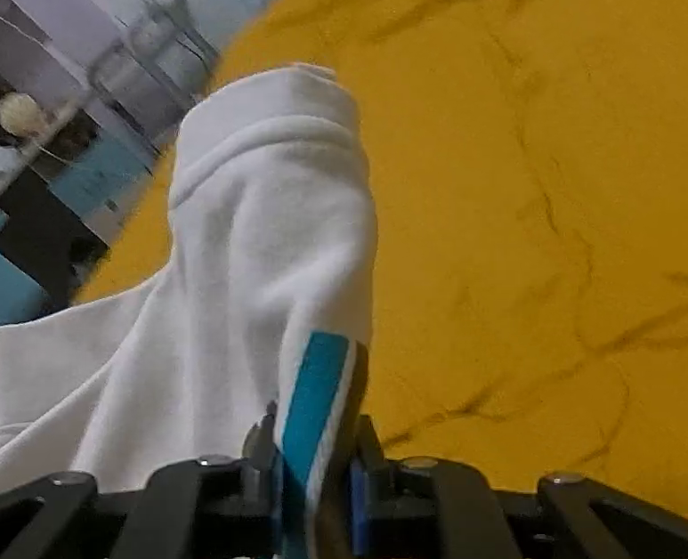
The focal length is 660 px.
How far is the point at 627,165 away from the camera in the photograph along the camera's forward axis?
421 millimetres

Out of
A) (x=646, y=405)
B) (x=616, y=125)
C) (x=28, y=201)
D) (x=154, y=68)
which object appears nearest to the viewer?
(x=646, y=405)

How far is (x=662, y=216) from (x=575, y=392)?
126 millimetres

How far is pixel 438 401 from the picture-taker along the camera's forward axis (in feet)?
1.315

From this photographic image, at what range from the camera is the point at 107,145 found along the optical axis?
2056 mm

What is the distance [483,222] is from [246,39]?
1.007 meters

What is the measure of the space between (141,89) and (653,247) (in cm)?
190.9

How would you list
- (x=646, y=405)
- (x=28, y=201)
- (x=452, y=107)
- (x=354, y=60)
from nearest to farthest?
(x=646, y=405) < (x=452, y=107) < (x=354, y=60) < (x=28, y=201)

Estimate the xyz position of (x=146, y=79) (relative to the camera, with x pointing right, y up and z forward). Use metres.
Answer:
(-0.620, 0.631, 1.963)

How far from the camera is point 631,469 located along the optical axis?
0.283 metres

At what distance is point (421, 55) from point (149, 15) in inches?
55.16

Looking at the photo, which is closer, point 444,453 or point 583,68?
point 444,453

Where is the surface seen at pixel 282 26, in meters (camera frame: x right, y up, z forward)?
(-0.121, 0.511, 1.267)

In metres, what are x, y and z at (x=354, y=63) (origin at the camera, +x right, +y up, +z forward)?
(0.018, 0.340, 1.008)

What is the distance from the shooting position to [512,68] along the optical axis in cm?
63.2

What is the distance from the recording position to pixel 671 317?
1.065ft

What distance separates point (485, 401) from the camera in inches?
14.77

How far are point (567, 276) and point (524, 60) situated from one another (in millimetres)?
313

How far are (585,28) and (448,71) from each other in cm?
19.4

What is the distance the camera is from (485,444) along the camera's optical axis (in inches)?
13.97

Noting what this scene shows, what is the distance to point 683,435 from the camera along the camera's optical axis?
0.275m

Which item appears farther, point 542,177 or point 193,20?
point 193,20
